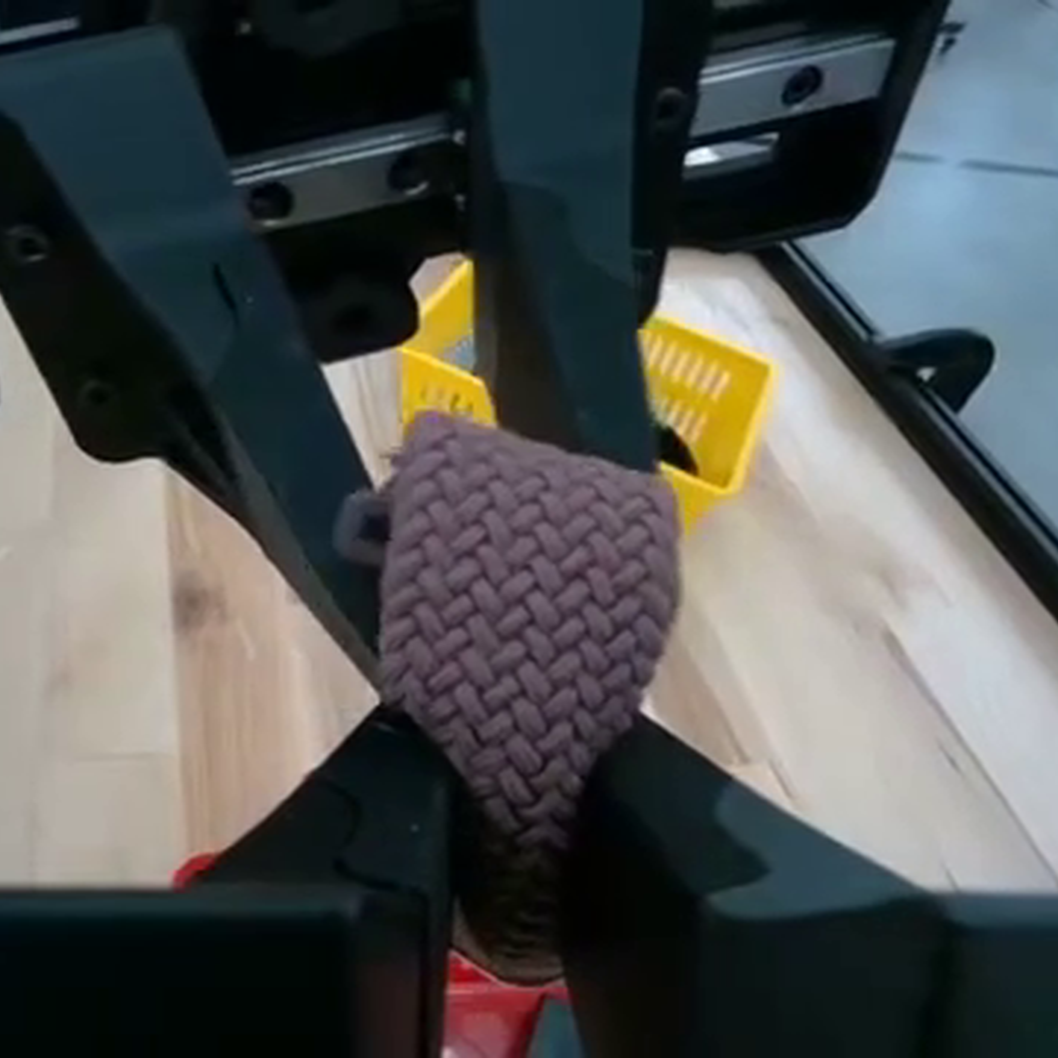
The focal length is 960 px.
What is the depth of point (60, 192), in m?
0.103
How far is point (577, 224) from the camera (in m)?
0.105
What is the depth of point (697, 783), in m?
0.074
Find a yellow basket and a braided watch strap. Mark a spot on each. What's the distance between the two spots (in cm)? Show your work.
Yellow basket: pixel (712, 380), depth ≈ 45.1 cm
Braided watch strap: pixel (530, 556), depth ≈ 8.4 cm
Offset across the image ≈ 15.4 cm
Depth offset = 45.1 − 8.4 = 36.7 cm
Total distance = √(offset across the image² + depth offset²) = √(15.4² + 36.7²) = 39.8 cm
